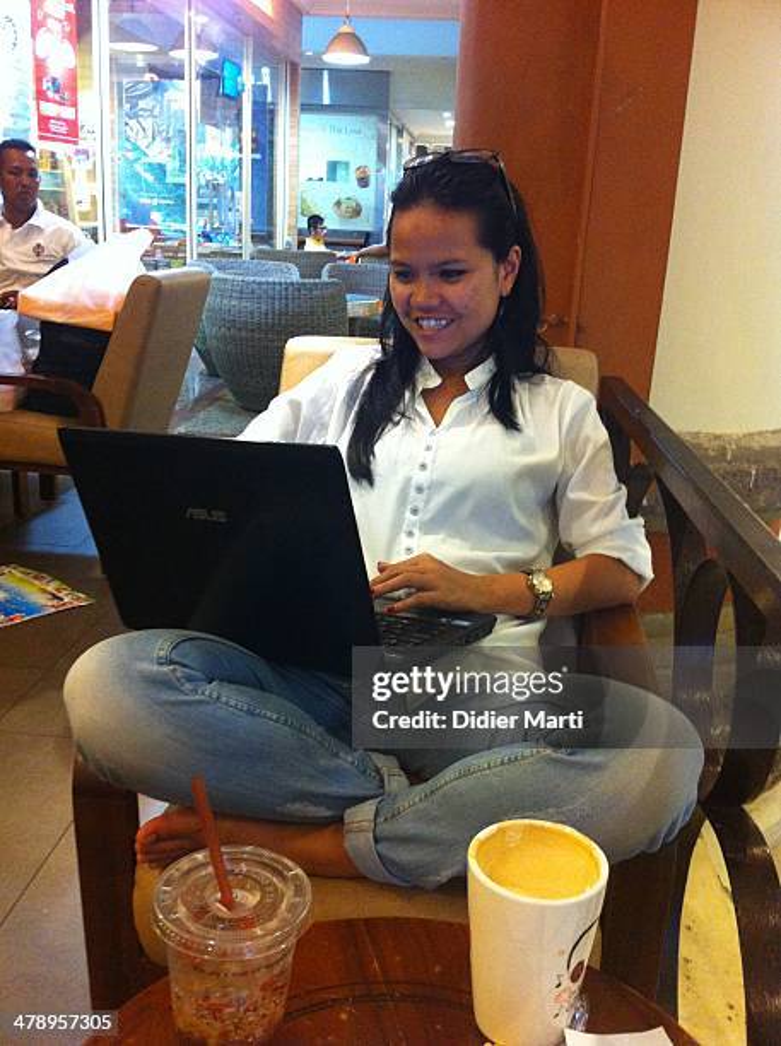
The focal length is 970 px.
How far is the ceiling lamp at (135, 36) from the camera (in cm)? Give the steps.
Edge pixels: (109, 38), (159, 38)
Physical size ~ 28.6 cm
Apparent size = 159 - 109 = 50 px
Depth = focal length * physical size / apparent size = 970 * 28.6 / 50 = 554.8 cm
